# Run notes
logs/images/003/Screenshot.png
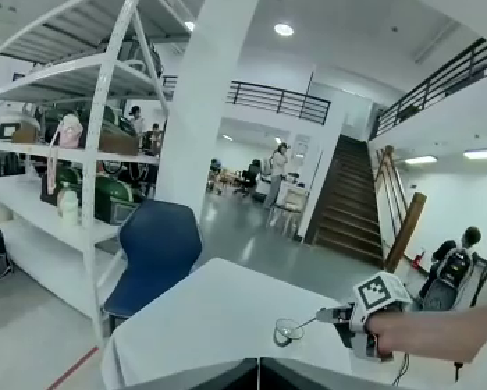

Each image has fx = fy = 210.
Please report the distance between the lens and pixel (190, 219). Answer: 118.9 centimeters
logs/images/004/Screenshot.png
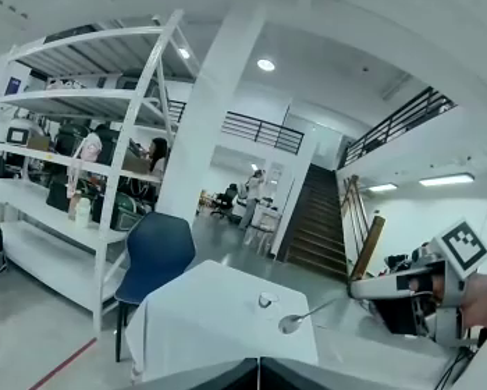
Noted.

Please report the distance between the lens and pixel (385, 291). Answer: 20.3 centimeters
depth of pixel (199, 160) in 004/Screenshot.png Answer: 160.8 centimeters
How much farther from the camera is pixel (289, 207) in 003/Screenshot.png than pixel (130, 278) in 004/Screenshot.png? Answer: 225.4 centimeters
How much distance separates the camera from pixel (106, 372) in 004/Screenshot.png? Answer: 80.2 centimeters
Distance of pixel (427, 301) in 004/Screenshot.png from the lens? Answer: 17.7 centimeters
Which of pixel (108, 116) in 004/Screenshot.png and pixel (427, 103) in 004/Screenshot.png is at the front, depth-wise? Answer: Pixel (108, 116) in 004/Screenshot.png
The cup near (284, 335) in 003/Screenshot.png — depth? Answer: 43.2 centimeters
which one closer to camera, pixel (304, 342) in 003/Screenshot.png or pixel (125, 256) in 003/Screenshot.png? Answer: Pixel (304, 342) in 003/Screenshot.png
